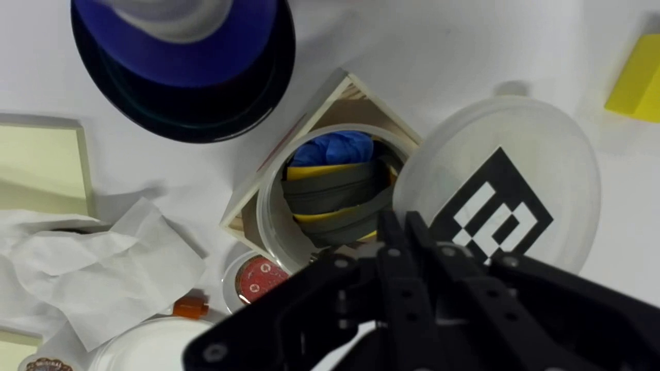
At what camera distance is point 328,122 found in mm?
238

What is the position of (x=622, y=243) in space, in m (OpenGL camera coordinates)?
(0.284, -0.054, -0.371)

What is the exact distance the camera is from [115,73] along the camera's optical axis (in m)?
0.19

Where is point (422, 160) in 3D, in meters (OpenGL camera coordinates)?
(0.041, 0.013, -0.175)

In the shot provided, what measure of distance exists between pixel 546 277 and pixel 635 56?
286mm

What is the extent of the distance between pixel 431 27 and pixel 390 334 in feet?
0.84

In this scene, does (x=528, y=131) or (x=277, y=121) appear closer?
(x=528, y=131)

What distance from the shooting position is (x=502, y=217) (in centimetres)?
19.1

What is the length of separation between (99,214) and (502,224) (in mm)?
298

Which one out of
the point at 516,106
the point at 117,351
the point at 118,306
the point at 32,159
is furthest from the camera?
the point at 117,351

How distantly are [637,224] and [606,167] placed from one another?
7.7cm

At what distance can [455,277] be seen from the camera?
0.357ft

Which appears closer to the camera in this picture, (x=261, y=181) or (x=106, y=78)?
(x=106, y=78)

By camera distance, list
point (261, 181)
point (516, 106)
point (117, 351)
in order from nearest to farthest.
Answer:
1. point (516, 106)
2. point (261, 181)
3. point (117, 351)

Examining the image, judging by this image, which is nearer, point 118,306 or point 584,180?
point 584,180

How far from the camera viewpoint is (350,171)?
243 millimetres

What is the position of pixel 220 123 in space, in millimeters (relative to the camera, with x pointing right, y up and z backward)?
(-60, 35, -202)

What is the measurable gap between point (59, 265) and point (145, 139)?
11.2 centimetres

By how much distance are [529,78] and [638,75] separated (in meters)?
0.08

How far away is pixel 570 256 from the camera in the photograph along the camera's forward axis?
0.20 metres

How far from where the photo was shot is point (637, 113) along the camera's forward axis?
292 mm

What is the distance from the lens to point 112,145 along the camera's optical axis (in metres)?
0.29

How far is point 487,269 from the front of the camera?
12.4cm
